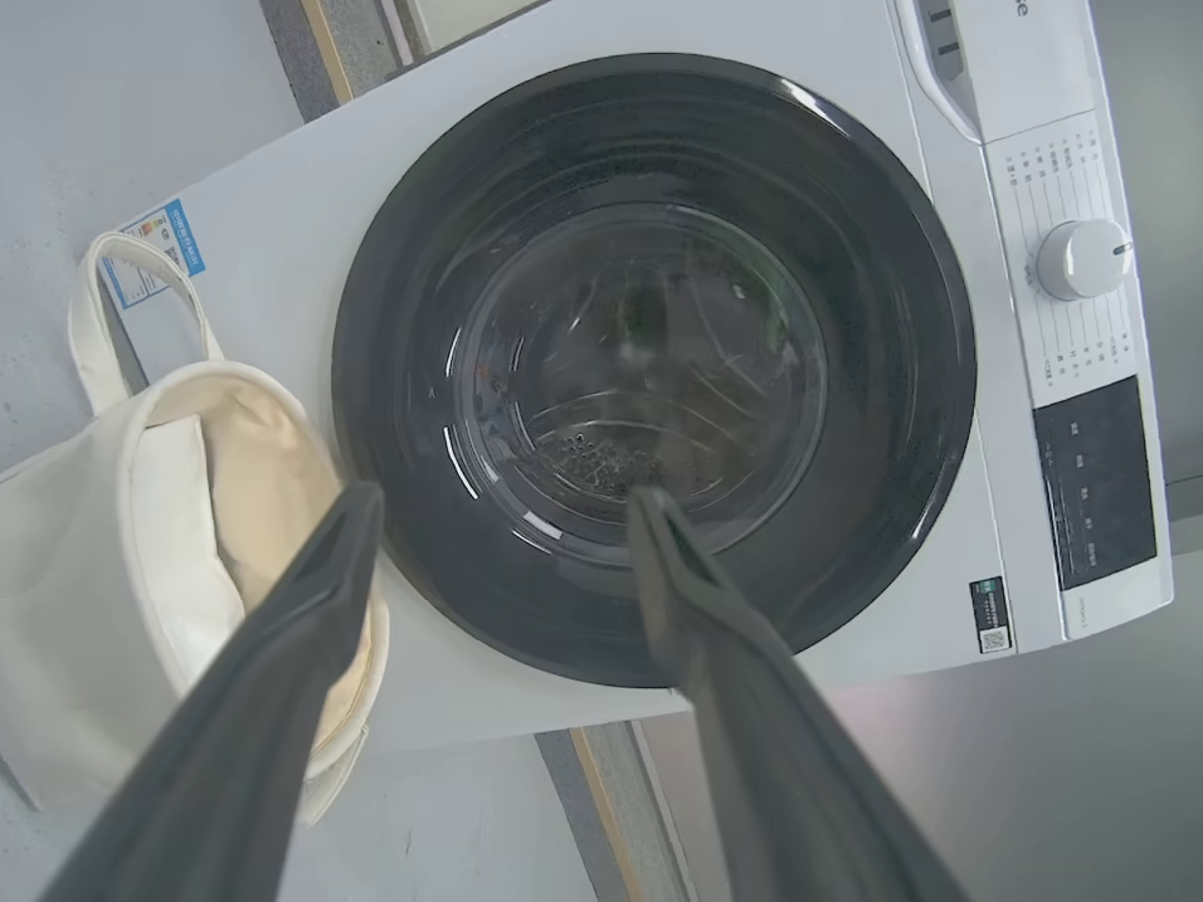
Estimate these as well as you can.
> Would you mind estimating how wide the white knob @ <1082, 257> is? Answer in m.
Around 0.061 m across.
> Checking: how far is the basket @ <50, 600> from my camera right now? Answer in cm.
It's about 36.9 cm away.
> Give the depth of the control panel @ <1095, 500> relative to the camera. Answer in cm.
45.9 cm or so.
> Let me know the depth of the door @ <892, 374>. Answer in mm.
The door @ <892, 374> sits about 430 mm away.
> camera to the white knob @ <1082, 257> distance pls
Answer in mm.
Looks like 406 mm.
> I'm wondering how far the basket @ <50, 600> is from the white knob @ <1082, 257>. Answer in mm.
707 mm
